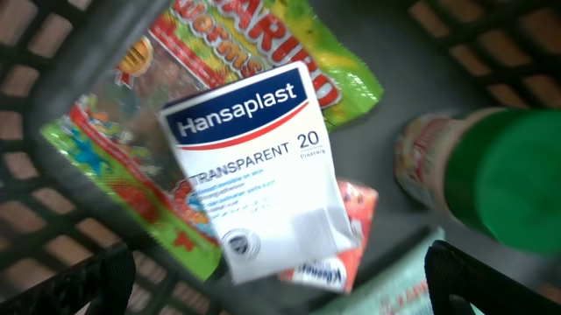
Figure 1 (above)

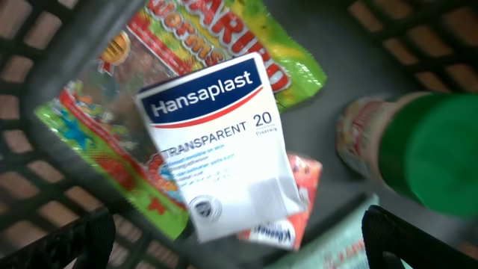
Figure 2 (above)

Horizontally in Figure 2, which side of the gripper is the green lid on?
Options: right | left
right
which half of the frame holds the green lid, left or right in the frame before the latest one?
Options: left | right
right
